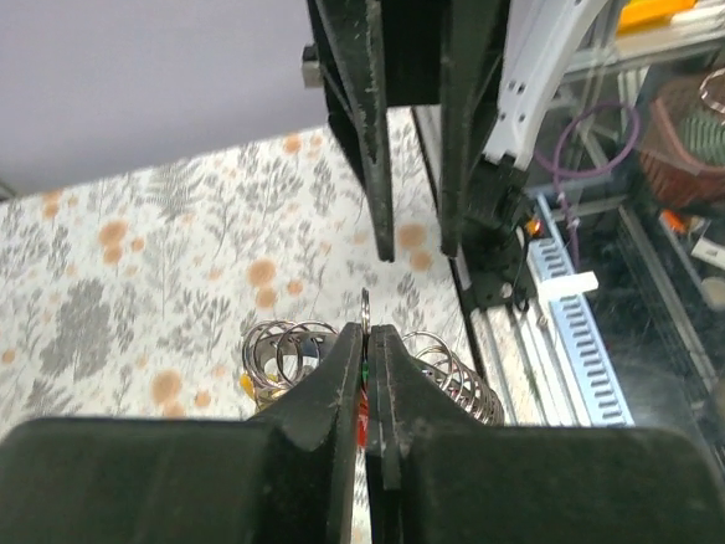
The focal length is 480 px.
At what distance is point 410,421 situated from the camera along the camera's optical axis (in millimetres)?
75

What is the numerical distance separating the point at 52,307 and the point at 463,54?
2.397ft

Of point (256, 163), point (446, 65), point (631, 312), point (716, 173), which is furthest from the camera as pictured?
point (256, 163)

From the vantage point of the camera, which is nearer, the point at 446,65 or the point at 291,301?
the point at 446,65

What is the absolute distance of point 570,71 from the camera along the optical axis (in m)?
0.72

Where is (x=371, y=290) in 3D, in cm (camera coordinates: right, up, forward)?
(1.2, -2.2, 59.9)

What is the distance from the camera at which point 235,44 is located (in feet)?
2.24

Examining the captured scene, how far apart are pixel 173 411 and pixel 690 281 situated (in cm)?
61.2

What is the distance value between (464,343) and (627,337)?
0.17 m

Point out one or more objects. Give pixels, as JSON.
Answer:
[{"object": "keyring", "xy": [365, 302]}]

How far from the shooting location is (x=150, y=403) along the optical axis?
58.3 cm

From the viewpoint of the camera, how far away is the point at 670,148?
61.7 centimetres

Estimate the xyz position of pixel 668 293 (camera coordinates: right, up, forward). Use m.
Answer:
(0.341, -0.024, 0.524)

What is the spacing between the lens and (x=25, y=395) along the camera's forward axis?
62.3 centimetres

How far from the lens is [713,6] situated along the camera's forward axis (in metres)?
0.73

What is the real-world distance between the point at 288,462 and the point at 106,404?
2.139 feet

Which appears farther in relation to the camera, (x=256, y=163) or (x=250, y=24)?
(x=256, y=163)

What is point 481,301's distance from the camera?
0.56 metres
